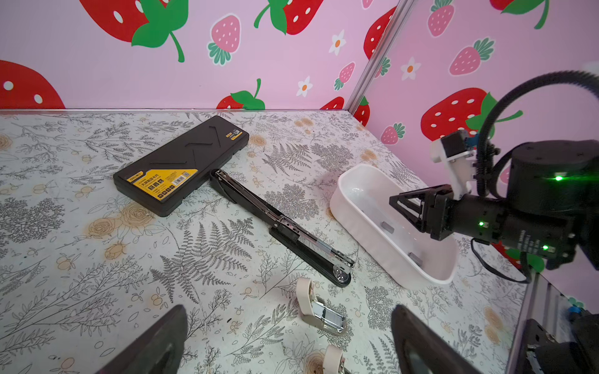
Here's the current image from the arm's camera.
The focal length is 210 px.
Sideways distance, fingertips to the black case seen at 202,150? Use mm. Left 159 mm.
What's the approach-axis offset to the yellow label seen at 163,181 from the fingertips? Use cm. Approximately 23.6 cm.
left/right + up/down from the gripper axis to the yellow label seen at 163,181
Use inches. Left 7.5 in and down 1.4 in.
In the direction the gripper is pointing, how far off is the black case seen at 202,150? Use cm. Approximately 32.4 cm.
